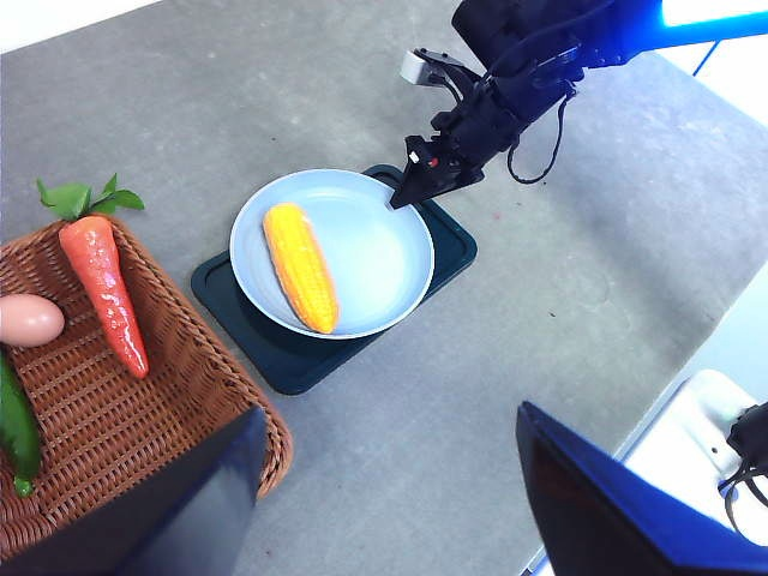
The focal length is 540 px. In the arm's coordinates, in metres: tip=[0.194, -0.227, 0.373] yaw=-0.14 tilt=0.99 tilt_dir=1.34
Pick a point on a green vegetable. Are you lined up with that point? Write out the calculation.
Green vegetable: pixel (15, 433)
Where the gripper would land if lowered straight down: below the picture
Gap right in the picture ≈ -0.244 m
Gap up in the picture ≈ 0.105 m
Picture right, in the arm's axes = (cos(yaw), sin(yaw)) = (cos(-0.14), sin(-0.14)) = (0.990, -0.140)
Picture up, in the arm's axes = (-sin(yaw), cos(yaw)) = (0.140, 0.990)
Move = gap right · picture right + gap up · picture up = -0.244 · (0.990, -0.140) + 0.105 · (0.140, 0.990) = (-0.227, 0.138) m
Target = tip + move = (0.194, -0.227) + (-0.227, 0.138) = (-0.033, -0.089) m
Distance to move = √((-0.227)² + 0.138²) = 0.266 m
Lined up (within 0.02 m)? 0.266 ≥ 0.02, so no
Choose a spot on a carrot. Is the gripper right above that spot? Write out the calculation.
Carrot: pixel (106, 289)
Where the gripper would land if lowered straight down: below the picture
Gap right in the picture ≈ -0.204 m
Gap up in the picture ≈ 0.220 m
Picture right, in the arm's axes = (cos(yaw), sin(yaw)) = (cos(-0.14), sin(-0.14)) = (0.990, -0.140)
Picture up, in the arm's axes = (-sin(yaw), cos(yaw)) = (0.140, 0.990)
Move = gap right · picture right + gap up · picture up = -0.204 · (0.990, -0.140) + 0.220 · (0.140, 0.990) = (-0.171, 0.246) m
Target = tip + move = (0.194, -0.227) + (-0.171, 0.246) = (0.023, 0.019) m
Distance to move = √((-0.171)² + 0.246²) = 0.300 m
Lined up (within 0.02 m)? 0.300 ≥ 0.02, so no
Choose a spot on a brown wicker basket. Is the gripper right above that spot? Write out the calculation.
Brown wicker basket: pixel (109, 420)
Where the gripper would land if lowered straight down: below the picture
Gap right in the picture ≈ -0.190 m
Gap up in the picture ≈ 0.129 m
Picture right, in the arm's axes = (cos(yaw), sin(yaw)) = (cos(-0.14), sin(-0.14)) = (0.990, -0.140)
Picture up, in the arm's axes = (-sin(yaw), cos(yaw)) = (0.140, 0.990)
Move = gap right · picture right + gap up · picture up = -0.190 · (0.990, -0.140) + 0.129 · (0.140, 0.990) = (-0.170, 0.154) m
Target = tip + move = (0.194, -0.227) + (-0.170, 0.154) = (0.024, -0.073) m
Distance to move = √((-0.170)² + 0.154²) = 0.229 m
Lined up (within 0.02 m)? 0.229 ≥ 0.02, so no
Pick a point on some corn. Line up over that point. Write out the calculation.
Corn: pixel (301, 268)
Where the gripper would land if lowered straight down: below the picture
Gap right in the picture ≈ -0.050 m
Gap up in the picture ≈ 0.273 m
Picture right, in the arm's axes = (cos(yaw), sin(yaw)) = (cos(-0.14), sin(-0.14)) = (0.990, -0.140)
Picture up, in the arm's axes = (-sin(yaw), cos(yaw)) = (0.140, 0.990)
Move = gap right · picture right + gap up · picture up = -0.050 · (0.990, -0.140) + 0.273 · (0.140, 0.990) = (-0.011, 0.277) m
Target = tip + move = (0.194, -0.227) + (-0.011, 0.277) = (0.183, 0.050) m
Distance to move = √((-0.011)² + 0.277²) = 0.277 m
Lined up to begin with (within 0.02 m)? 0.277 ≥ 0.02, so no
